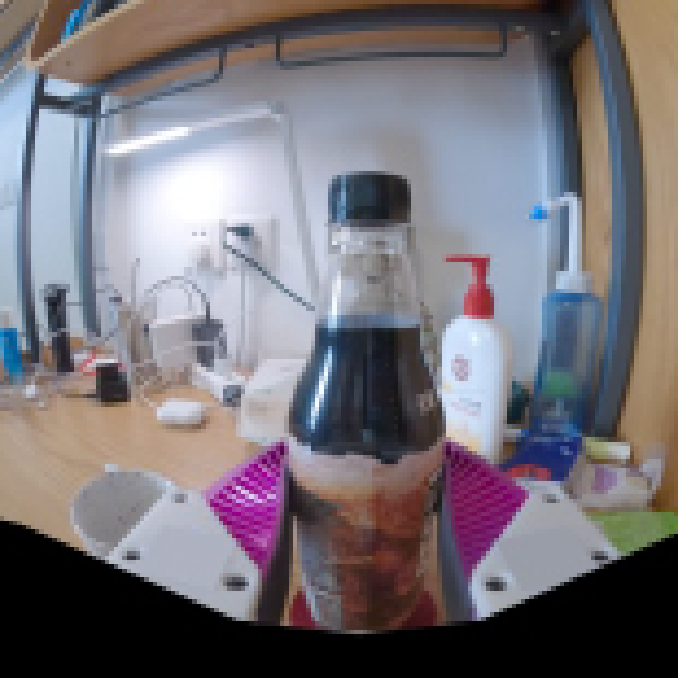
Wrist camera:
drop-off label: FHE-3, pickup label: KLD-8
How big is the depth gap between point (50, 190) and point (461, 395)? 26.5 centimetres.
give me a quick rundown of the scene A bottle of dark liquid sits between purple gripper fingers at a wooden desk. Behind it are a white pump bottle, a blue translucent bottle with a bent spout, and a clutter of cables and chargers. A slim lamp is lit against the white wall under a shelf.
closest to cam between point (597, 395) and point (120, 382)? Point (597, 395).
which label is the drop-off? FHE-3
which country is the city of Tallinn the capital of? Estonia
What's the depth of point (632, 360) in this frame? 30.5 centimetres.
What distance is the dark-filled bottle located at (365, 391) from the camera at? 10.2 centimetres.
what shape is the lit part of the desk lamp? It's a long, thin straight bar.
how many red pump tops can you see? There is one red pump top.
